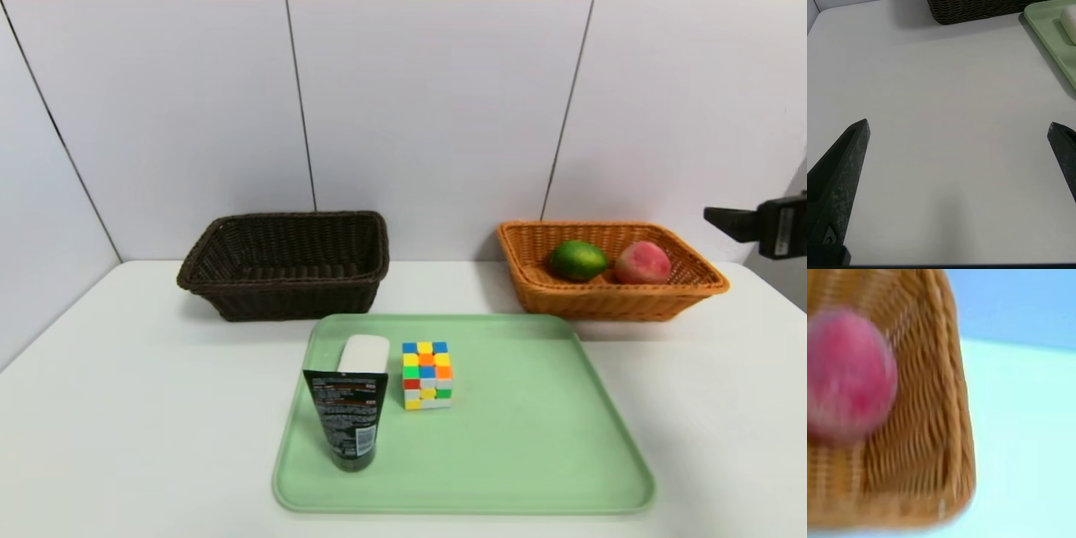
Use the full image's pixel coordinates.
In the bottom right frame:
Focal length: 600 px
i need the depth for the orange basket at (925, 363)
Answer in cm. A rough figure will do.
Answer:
35
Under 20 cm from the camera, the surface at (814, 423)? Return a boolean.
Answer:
false
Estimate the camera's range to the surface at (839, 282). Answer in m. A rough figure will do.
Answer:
0.38
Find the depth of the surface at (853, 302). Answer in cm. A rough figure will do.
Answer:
39
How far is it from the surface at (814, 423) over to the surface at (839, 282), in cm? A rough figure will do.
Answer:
10
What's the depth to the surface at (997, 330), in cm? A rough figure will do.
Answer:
47
